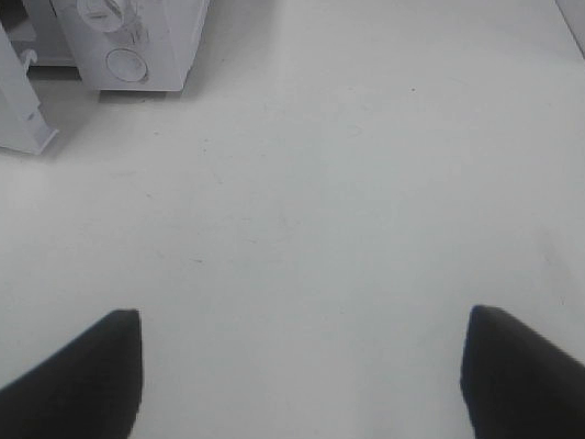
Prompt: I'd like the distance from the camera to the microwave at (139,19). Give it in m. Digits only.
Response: 0.458

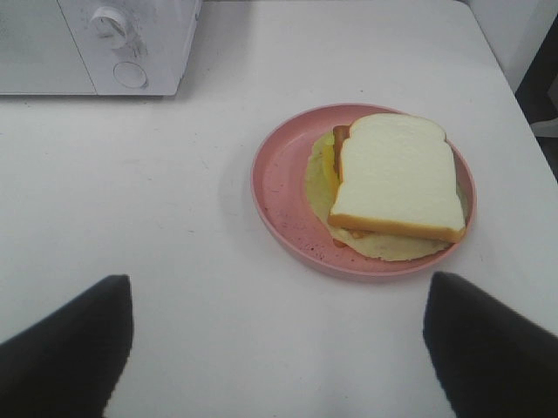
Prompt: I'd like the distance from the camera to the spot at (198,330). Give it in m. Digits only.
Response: 0.357

